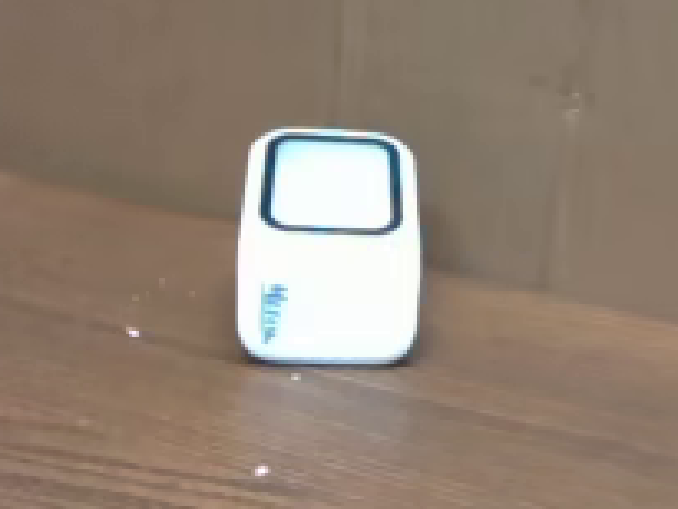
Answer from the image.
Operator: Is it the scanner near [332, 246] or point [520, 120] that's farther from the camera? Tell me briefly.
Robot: Point [520, 120] is deeper.
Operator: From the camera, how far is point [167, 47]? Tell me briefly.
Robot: About 72.5 centimeters.
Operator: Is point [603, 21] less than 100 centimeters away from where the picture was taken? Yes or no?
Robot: yes
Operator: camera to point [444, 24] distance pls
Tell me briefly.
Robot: The depth is 62.9 centimeters.
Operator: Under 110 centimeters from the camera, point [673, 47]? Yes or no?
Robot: yes
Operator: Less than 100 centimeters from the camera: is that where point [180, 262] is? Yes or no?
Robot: yes
